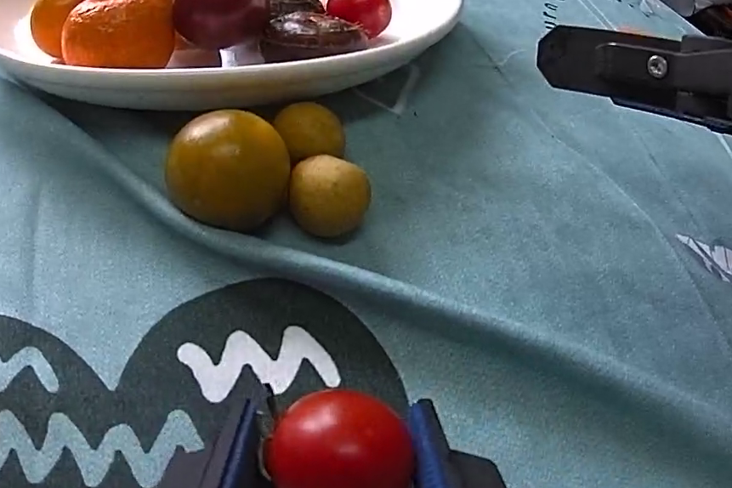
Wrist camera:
Prompt: To set a cup down right next to the yellow fruit at [229, 160], which side of the image should it go on, left or right?
Response: left

Prompt: If the arm was aimed at the red tomato at [337, 455] but stopped at the orange at [125, 29], on which side of its target did it miss, left or right?
Response: left

Prompt: Would the orange at [125, 29] lead if the red tomato at [337, 455] and the orange at [125, 29] got reeled in toward the camera together?
Response: no

Prompt: With equal real widths, which would appear wider in the image: the orange at [125, 29] or the red tomato at [337, 455]?
Response: the red tomato

Prompt: Tap the red tomato at [337, 455] on its left side, camera view. Does the red tomato at [337, 455] end up closer or farther, relative to the orange at [125, 29]?
Response: farther

Prompt: If a loop walks image rows from top to bottom, which of the orange at [125, 29] or the red tomato at [337, 455] does it hit first?
Response: the orange

